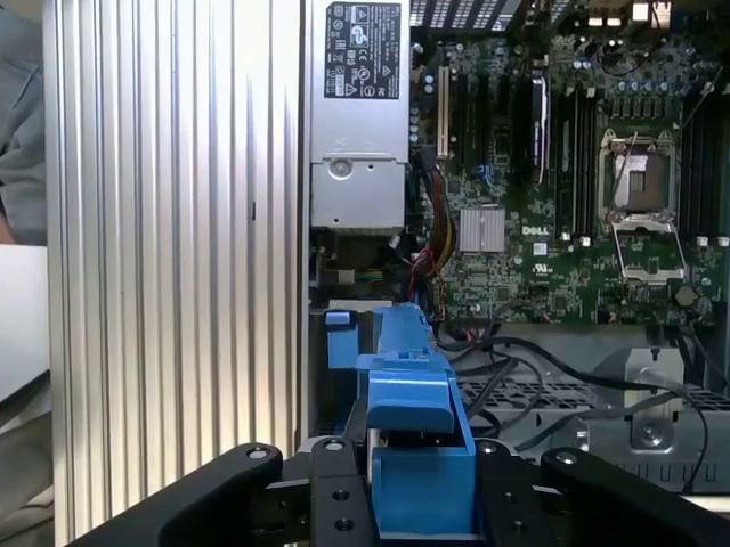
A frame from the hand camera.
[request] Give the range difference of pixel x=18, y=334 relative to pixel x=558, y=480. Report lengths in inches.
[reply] 17.4
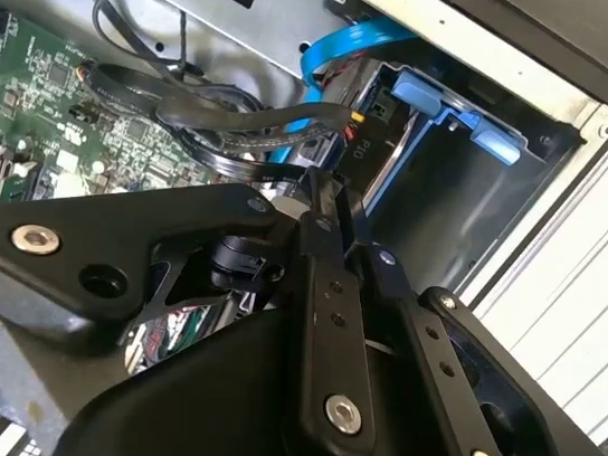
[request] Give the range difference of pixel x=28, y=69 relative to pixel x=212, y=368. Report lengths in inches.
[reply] 8.6
